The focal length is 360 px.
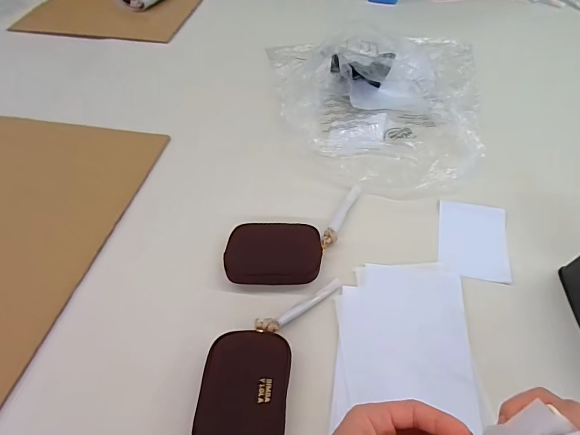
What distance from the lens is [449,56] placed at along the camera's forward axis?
69.4 cm

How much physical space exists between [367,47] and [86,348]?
26.53 inches

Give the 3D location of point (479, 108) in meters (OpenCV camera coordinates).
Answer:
(0.332, -0.190, 0.602)

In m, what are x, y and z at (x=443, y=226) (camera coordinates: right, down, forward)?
(0.209, 0.012, 0.477)

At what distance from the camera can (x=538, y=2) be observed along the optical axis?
78.7 cm

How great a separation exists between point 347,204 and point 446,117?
22.7cm

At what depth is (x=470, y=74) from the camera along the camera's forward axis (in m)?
0.656

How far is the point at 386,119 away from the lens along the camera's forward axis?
1.937ft

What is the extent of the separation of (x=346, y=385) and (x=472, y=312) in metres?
0.170

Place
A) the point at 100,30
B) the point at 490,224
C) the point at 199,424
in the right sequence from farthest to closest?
the point at 100,30
the point at 490,224
the point at 199,424

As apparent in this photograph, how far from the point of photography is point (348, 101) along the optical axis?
2.046 ft

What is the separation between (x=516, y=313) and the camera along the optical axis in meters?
0.400

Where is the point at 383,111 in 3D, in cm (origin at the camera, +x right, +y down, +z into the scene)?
(15.8, -17.7, 59.3)

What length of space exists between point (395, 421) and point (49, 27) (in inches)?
40.12

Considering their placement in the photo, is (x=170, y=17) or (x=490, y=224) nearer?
(x=490, y=224)

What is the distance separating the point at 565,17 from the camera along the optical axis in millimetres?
753

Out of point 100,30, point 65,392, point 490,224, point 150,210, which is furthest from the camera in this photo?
point 100,30

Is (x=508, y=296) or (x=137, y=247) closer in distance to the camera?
(x=508, y=296)

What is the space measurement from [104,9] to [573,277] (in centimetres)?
103.2

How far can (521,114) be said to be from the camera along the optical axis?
0.605 m

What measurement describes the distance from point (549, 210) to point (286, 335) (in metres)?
0.398

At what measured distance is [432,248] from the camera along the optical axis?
46.2 cm

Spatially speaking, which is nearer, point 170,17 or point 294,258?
point 294,258
